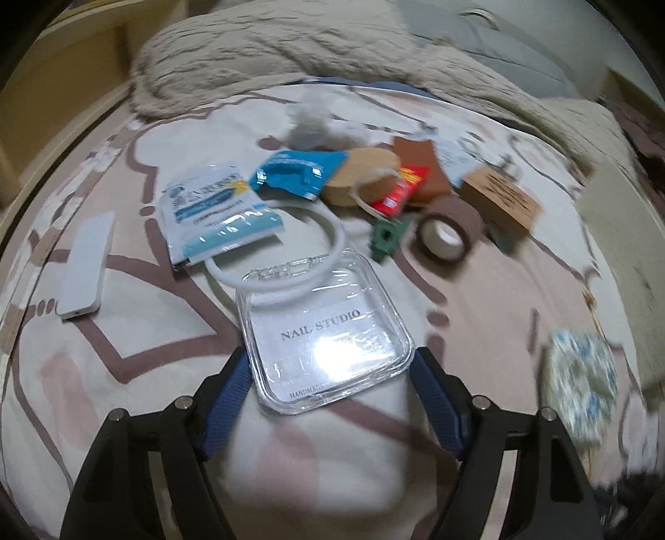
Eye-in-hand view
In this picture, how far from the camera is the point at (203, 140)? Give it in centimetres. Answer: about 19.6 centimetres
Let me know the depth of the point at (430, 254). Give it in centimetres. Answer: about 16.1 centimetres
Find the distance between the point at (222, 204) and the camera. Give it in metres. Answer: about 0.145 metres
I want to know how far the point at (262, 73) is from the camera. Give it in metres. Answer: about 0.277 metres
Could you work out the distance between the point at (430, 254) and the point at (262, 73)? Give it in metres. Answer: about 0.363 metres
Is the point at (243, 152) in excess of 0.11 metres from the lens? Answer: yes
